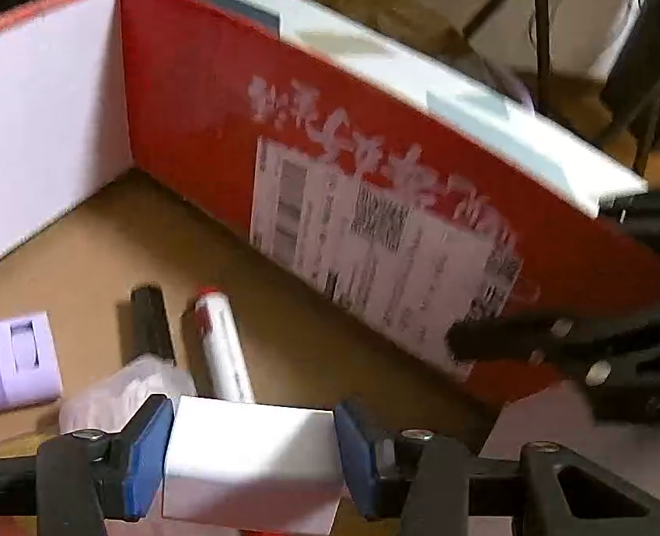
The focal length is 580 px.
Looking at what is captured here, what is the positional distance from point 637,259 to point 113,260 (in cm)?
24.0

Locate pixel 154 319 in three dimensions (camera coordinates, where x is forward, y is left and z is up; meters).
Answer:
(0.251, 0.078, -0.023)

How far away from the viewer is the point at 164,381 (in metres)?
0.212

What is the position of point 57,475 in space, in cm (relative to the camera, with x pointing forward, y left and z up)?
(8.0, 4.2, -3.3)

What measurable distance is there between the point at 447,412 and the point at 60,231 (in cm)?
21.7

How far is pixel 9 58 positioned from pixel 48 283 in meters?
0.110

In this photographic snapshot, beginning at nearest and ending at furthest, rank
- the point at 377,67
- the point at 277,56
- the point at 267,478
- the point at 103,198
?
the point at 267,478 < the point at 277,56 < the point at 103,198 < the point at 377,67

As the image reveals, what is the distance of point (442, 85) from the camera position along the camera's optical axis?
1.661 ft

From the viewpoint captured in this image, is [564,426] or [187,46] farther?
[187,46]

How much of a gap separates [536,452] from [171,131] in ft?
0.803

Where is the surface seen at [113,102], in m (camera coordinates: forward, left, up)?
(0.279, 0.111, 0.087)

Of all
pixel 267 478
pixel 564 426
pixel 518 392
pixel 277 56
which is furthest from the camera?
pixel 518 392

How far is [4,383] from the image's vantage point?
200 mm

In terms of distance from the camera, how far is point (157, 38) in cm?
25.4

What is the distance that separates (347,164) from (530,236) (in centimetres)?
8.0

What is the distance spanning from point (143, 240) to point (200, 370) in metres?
0.083

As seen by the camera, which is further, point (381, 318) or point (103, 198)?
point (103, 198)

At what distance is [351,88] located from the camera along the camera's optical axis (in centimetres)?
21.9

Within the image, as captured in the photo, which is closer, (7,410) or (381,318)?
(7,410)

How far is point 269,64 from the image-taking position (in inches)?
9.15

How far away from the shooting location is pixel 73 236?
0.924 ft

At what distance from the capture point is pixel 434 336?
26.2cm

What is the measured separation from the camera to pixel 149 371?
0.696 ft
